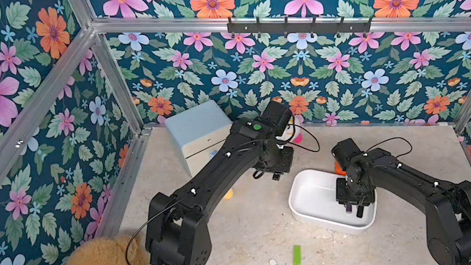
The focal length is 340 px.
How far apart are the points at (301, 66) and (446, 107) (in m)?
0.562
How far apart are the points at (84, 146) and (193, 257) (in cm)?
64.6
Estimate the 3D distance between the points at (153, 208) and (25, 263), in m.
0.463
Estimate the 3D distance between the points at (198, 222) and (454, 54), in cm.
95.2
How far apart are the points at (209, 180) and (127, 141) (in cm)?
81.2
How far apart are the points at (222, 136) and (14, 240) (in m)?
0.557
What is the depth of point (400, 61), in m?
1.066
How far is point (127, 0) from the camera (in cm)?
91.3
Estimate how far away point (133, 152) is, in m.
1.216
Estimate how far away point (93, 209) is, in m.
1.001
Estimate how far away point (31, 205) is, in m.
0.770
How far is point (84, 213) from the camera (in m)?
0.964
